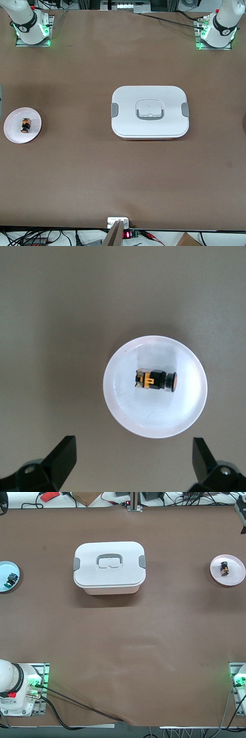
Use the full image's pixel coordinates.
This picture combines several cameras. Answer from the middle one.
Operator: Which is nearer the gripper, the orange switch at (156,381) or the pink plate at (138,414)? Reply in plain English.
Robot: Looks like the orange switch.
